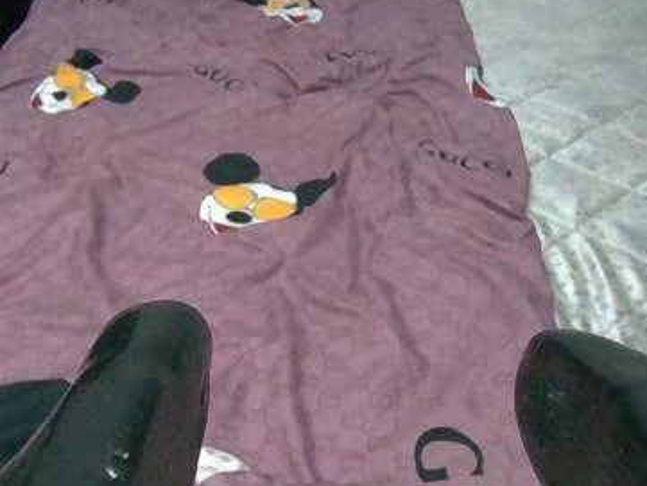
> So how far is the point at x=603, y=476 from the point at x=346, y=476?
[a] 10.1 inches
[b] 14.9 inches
[b]
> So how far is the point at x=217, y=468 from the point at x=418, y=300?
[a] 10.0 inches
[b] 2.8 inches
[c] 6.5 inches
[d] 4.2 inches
[a]
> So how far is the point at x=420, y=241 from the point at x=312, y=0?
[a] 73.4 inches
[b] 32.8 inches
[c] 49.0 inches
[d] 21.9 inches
[d]
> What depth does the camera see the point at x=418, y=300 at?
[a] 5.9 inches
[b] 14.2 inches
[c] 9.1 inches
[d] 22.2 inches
[d]
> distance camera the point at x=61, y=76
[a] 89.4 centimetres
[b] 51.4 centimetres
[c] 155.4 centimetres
[a]
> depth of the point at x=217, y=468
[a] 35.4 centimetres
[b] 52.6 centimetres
[a]
